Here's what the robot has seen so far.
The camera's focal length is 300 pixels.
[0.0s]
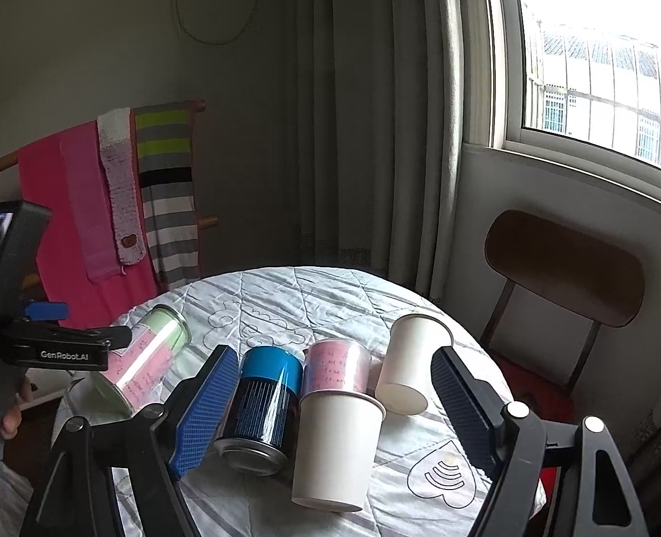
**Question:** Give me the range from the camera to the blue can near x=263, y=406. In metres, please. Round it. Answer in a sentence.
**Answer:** The blue can near x=263, y=406 lies at roughly 0.22 metres from the camera.

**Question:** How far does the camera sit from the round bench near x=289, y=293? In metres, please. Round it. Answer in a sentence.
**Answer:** The round bench near x=289, y=293 lies at roughly 0.47 metres from the camera.

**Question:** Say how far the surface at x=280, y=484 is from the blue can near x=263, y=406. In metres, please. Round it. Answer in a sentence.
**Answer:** The surface at x=280, y=484 and the blue can near x=263, y=406 are 0.07 metres apart.

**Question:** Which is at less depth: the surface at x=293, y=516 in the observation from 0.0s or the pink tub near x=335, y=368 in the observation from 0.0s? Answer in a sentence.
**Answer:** Depth-wise, of the surface at x=293, y=516 in the observation from 0.0s and the pink tub near x=335, y=368 in the observation from 0.0s, the nearer is the surface at x=293, y=516 in the observation from 0.0s.

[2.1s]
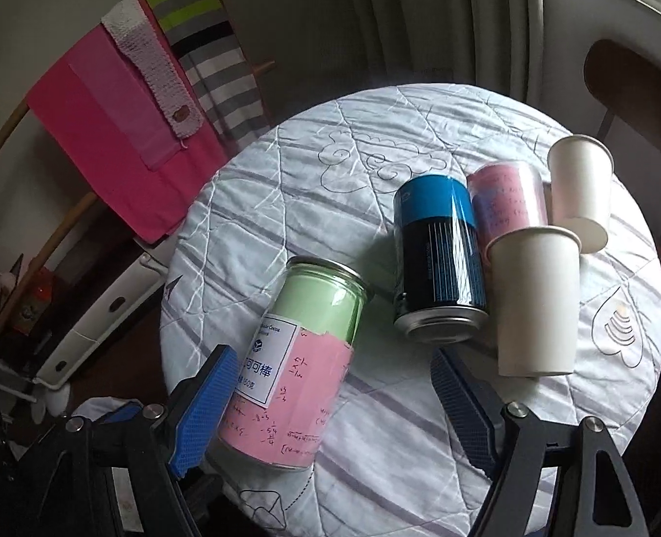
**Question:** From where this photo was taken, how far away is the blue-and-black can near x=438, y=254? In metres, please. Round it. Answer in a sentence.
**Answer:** The camera sees the blue-and-black can near x=438, y=254 at a depth of 0.18 metres.

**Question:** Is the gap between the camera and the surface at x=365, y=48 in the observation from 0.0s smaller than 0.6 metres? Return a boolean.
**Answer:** false

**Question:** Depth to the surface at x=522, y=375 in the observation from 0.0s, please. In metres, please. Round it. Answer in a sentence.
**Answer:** The distance between the camera and the surface at x=522, y=375 in the observation from 0.0s comes out to 0.66 metres.

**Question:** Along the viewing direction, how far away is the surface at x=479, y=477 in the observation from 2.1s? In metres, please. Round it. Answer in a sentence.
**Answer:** The depth of the surface at x=479, y=477 in the observation from 2.1s is 0.15 metres.

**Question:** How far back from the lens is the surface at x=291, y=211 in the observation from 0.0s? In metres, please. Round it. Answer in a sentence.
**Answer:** The distance between the camera and the surface at x=291, y=211 in the observation from 0.0s comes out to 1.46 metres.

